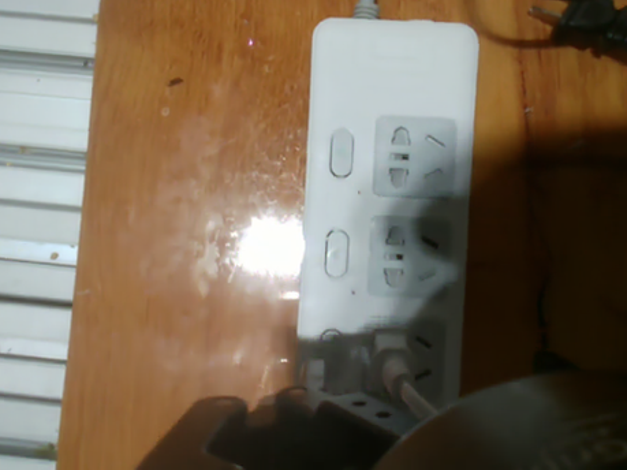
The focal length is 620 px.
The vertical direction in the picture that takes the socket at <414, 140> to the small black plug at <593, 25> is up.
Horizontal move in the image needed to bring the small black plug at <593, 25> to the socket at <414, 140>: left.
